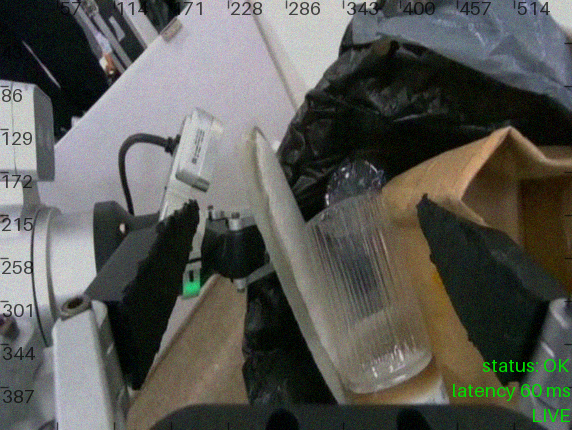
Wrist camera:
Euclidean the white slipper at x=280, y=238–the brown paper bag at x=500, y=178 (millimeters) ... 112
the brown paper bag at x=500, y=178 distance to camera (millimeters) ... 136
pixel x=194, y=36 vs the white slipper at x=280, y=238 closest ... white slipper at x=280, y=238
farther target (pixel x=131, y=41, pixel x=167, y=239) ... pixel x=131, y=41
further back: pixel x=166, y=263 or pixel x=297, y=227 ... pixel x=297, y=227
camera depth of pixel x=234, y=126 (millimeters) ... 723
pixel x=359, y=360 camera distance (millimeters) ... 172
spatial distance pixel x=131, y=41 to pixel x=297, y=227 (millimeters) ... 2287
